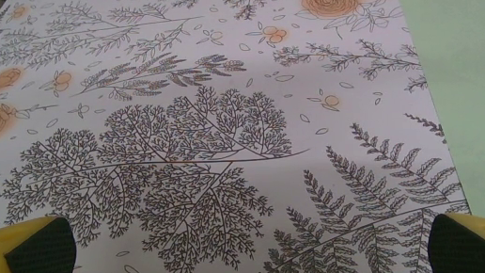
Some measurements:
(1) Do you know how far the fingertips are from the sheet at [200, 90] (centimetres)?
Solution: approx. 13.9 cm
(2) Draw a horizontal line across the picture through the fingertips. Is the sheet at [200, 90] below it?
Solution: no
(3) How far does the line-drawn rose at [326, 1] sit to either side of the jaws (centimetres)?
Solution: right: 5.8 cm
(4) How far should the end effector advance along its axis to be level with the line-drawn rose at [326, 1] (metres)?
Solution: approx. 0.200 m
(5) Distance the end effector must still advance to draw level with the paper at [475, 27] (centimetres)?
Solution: approx. 15.7 cm
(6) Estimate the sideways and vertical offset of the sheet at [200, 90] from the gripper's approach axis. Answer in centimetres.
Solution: left: 2.8 cm; down: 2.2 cm
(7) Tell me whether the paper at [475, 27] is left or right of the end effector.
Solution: right
